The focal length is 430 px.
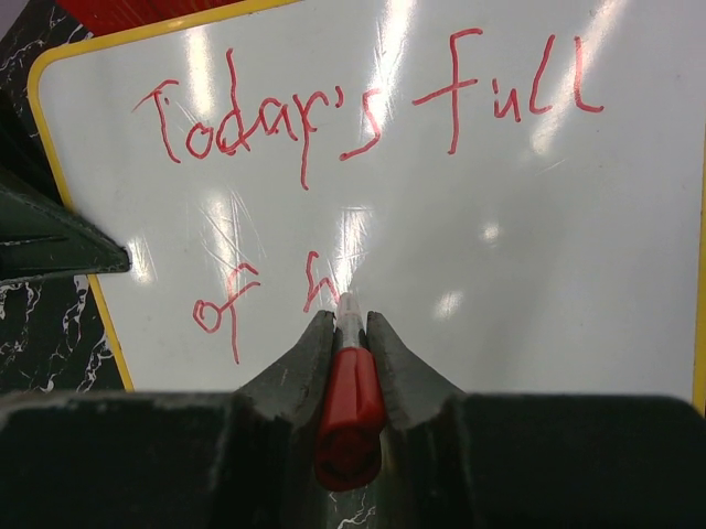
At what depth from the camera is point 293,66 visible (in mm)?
223

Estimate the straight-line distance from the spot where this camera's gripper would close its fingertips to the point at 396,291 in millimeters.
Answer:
100

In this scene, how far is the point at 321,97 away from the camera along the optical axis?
225 millimetres

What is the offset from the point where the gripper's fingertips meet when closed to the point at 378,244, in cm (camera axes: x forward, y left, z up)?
(9.2, -1.4, 3.3)

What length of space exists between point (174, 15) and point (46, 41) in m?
0.309

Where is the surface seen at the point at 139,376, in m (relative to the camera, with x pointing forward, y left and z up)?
(0.289, 0.147, -0.072)

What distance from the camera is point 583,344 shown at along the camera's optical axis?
23.7cm

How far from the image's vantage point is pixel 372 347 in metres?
0.113

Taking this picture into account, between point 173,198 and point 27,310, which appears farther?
point 27,310

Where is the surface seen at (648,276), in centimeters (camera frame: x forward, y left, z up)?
(22.3, -15.2, -0.4)

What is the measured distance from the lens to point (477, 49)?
20.7cm

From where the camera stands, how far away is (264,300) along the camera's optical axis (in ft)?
0.856

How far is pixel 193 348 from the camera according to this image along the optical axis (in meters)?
0.277

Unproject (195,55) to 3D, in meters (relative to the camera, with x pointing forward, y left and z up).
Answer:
(0.230, 0.087, 0.115)

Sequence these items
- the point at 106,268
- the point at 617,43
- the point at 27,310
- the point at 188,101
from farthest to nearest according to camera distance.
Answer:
the point at 27,310 → the point at 106,268 → the point at 188,101 → the point at 617,43

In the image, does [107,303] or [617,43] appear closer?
[617,43]

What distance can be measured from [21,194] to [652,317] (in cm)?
34.9

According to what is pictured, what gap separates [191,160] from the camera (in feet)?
0.807

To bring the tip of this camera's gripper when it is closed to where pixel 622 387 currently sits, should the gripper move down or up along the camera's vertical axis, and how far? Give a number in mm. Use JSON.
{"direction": "down", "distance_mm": 47}

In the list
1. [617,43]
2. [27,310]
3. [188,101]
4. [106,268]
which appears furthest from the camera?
[27,310]

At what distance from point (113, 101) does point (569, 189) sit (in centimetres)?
25.5

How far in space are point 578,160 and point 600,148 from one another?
11 millimetres

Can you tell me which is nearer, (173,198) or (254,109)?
(254,109)

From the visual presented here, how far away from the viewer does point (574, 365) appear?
9.47 inches

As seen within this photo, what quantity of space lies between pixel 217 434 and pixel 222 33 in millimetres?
240

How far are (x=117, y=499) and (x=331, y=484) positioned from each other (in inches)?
2.31

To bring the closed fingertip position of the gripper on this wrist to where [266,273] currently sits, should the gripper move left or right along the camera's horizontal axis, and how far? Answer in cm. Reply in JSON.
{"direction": "left", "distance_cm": 5.2}
